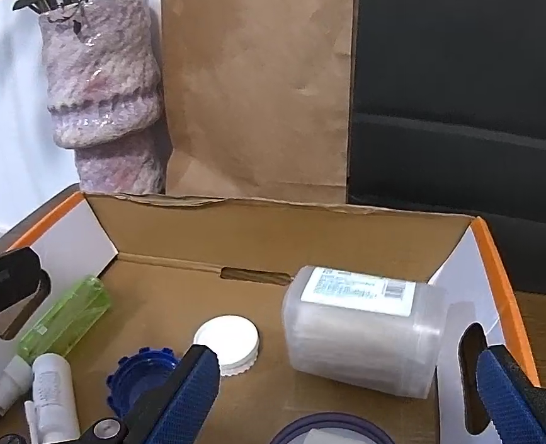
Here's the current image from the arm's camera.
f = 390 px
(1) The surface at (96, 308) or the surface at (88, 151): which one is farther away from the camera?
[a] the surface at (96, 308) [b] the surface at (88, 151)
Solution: b
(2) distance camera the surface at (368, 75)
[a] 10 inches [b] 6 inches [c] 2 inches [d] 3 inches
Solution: a
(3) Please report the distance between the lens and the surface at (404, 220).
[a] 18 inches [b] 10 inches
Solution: b
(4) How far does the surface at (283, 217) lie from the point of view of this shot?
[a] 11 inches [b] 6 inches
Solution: a
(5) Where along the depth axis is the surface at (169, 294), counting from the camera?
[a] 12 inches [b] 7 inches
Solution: a
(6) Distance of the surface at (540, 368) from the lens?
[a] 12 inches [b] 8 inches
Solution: b
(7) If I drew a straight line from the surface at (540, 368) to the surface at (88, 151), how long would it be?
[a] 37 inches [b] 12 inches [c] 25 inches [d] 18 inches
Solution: d
